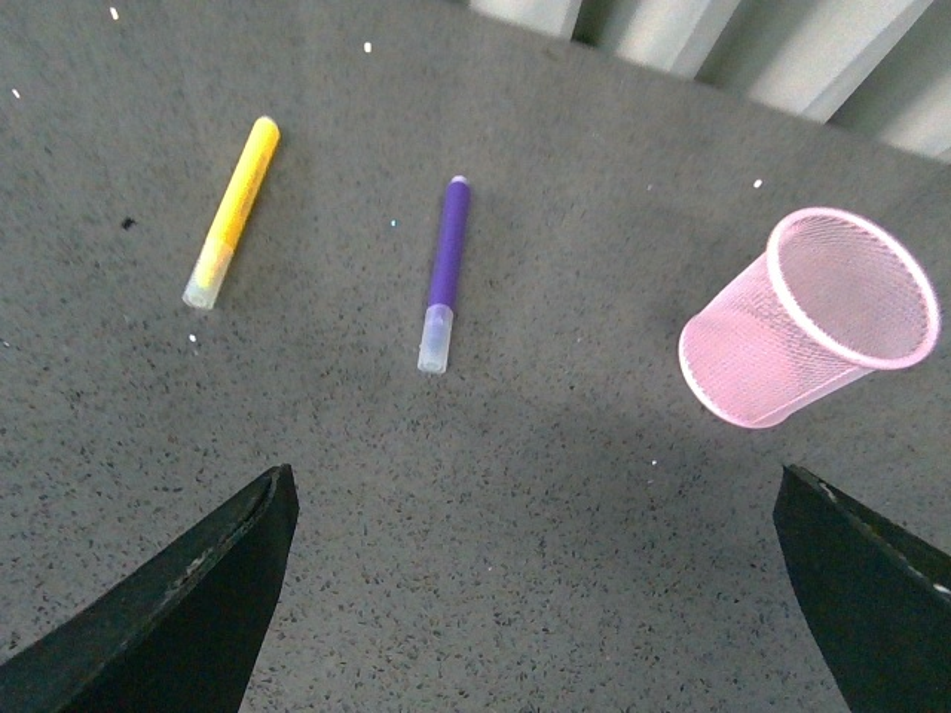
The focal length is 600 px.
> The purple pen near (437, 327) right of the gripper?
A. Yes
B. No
B. No
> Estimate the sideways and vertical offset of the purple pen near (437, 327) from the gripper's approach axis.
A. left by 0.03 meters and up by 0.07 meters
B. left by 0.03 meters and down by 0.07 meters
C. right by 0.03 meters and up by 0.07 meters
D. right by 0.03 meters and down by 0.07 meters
B. left by 0.03 meters and down by 0.07 meters
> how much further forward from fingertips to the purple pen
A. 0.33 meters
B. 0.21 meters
B. 0.21 meters
